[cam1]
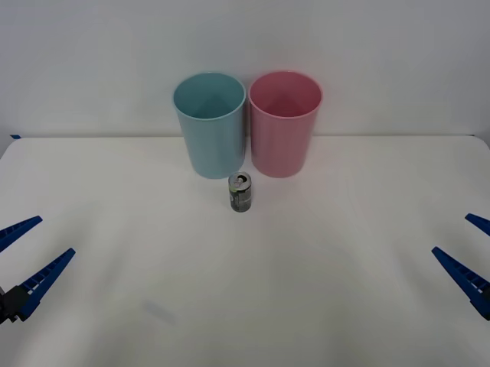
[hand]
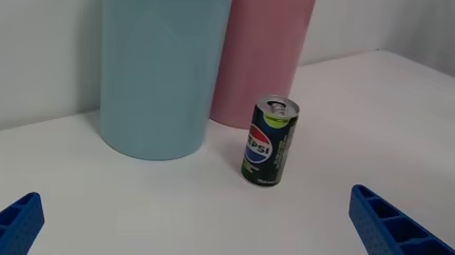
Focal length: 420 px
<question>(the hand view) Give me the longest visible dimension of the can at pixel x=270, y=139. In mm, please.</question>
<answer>110</answer>
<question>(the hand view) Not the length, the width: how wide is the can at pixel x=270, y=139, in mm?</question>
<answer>48</answer>
